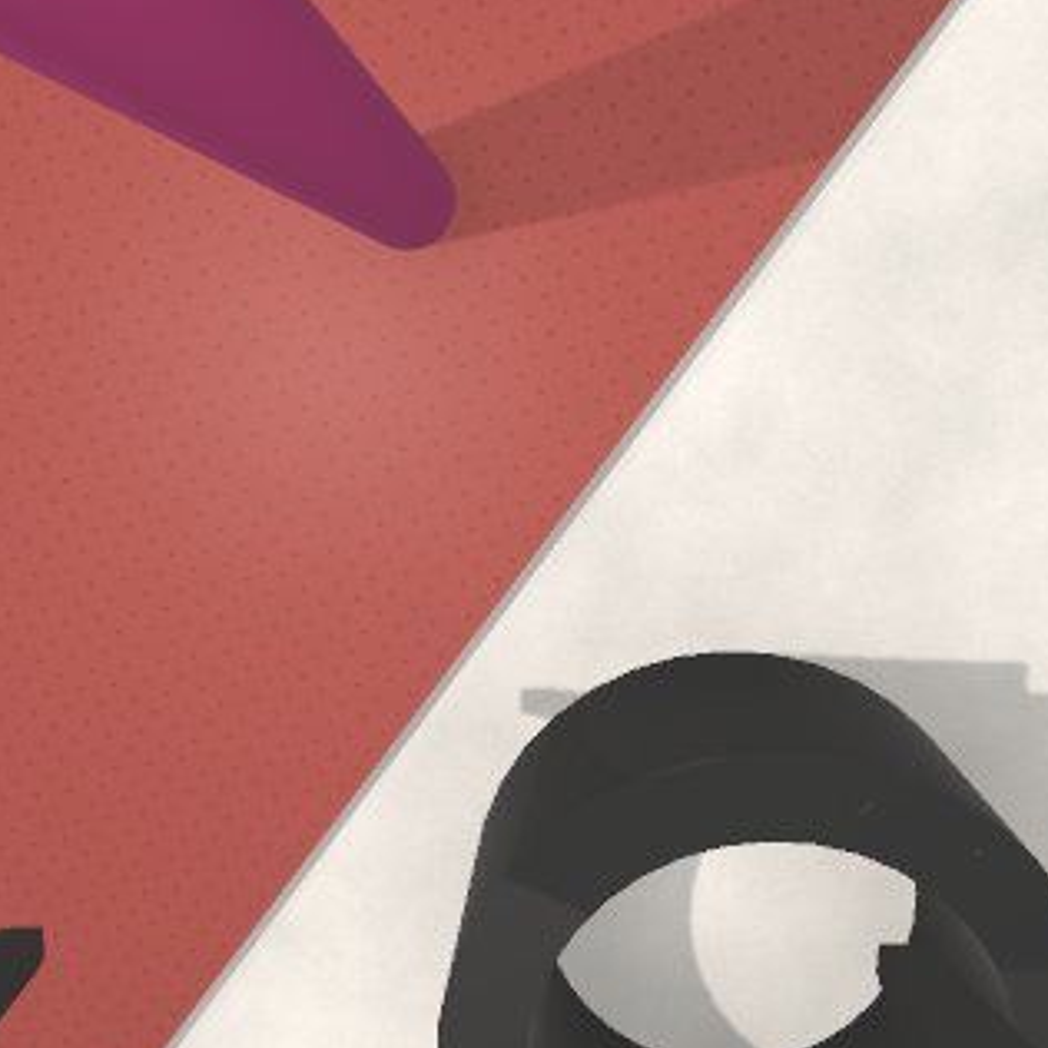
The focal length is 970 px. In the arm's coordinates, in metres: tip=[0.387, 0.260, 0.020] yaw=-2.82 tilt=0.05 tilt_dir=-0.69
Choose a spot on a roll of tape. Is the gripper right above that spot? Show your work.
Roll of tape: pixel (704, 787)
Where the gripper would land: (517, 690)
Error right in the picture ≈ 0.032 m
Error up in the picture ≈ 0.003 m
Picture right, in the arm's axes = (cos(yaw), sin(yaw)) = (cos(-2.82), sin(-2.82)) = (-0.949, -0.316)
Picture up, in the arm's axes = (-sin(yaw), cos(yaw)) = (0.316, -0.949)
Move = error right * picture right + error up * picture up = 0.032 * (-0.949, -0.316) + 0.003 * (0.316, -0.949) = (-0.029, -0.013) m
New position = tip + move = (0.387, 0.260) + (-0.029, -0.013) = (0.358, 0.247) m
Length of the move = sqrt((-0.029)^2 + (-0.013)^2) = 0.032 m
Lined up (within 0.02 m)? 0.032 >= 0.02, so no
